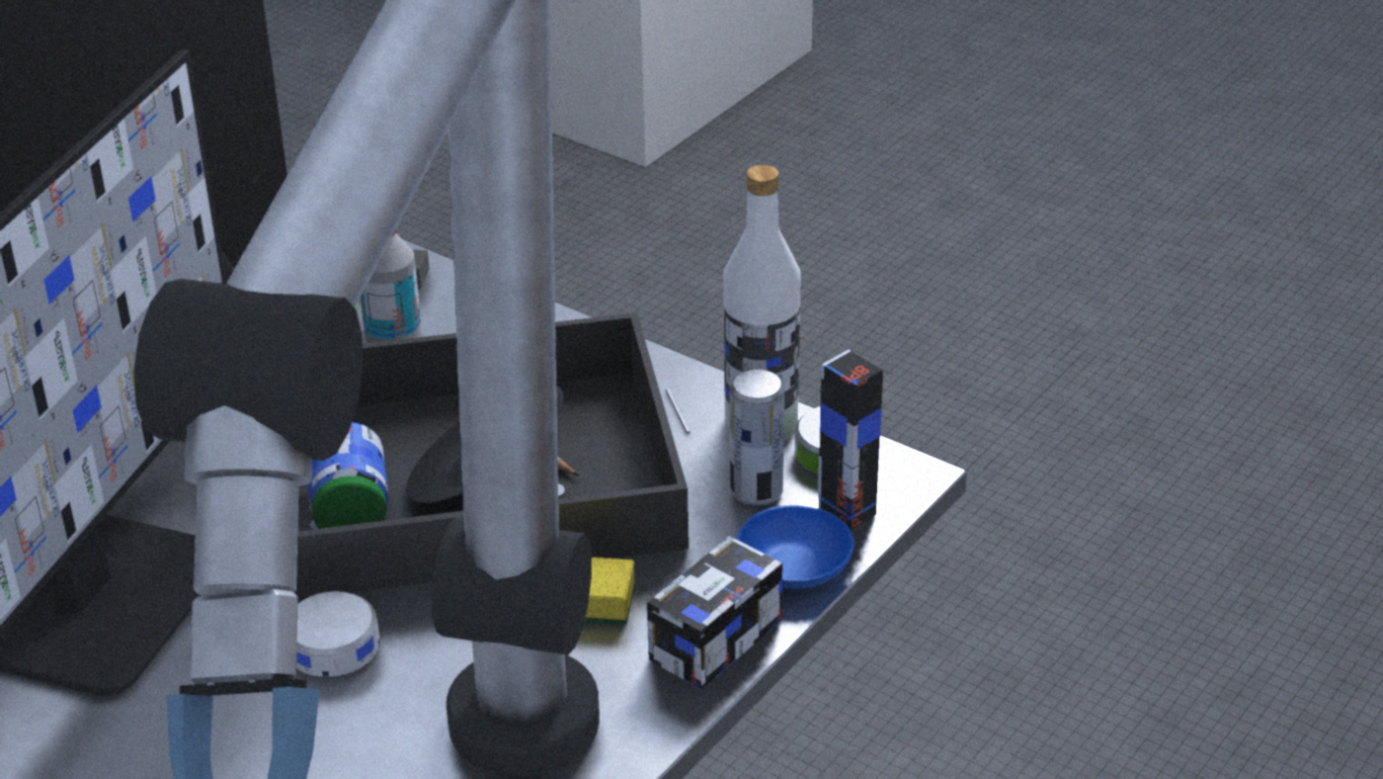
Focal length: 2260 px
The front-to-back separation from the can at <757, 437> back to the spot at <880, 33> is 2.2 m.
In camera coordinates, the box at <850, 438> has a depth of 2.1 m.
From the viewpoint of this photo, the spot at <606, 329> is 2.4 m away.
